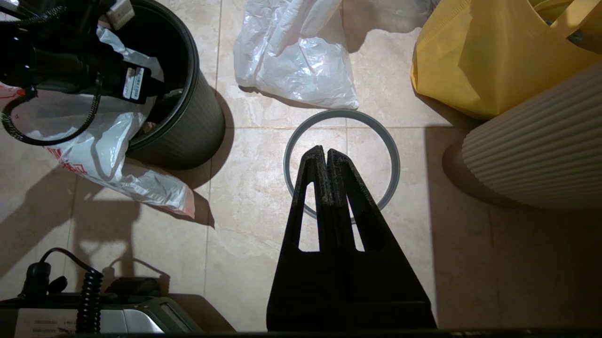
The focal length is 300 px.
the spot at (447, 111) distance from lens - 68.4 cm.
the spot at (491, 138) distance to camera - 49.9 cm.
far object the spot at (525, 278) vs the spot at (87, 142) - The spot at (525, 278).
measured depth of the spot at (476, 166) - 54.6 cm.
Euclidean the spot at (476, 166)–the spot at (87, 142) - 62.5 cm.
